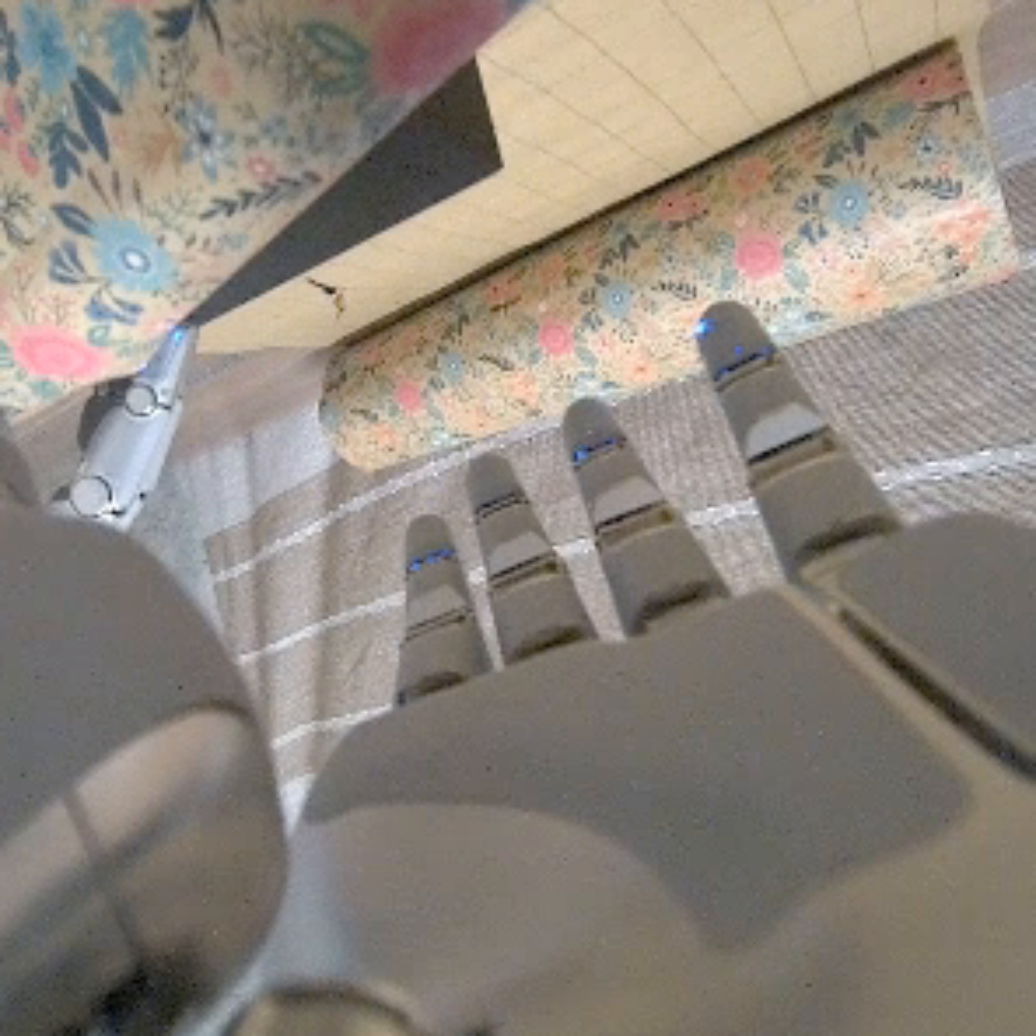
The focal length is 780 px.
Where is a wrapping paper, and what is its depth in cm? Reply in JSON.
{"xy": [827, 225], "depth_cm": 38.9}
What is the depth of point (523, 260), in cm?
51.0
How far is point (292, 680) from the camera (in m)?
1.027
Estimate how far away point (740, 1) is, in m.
0.270
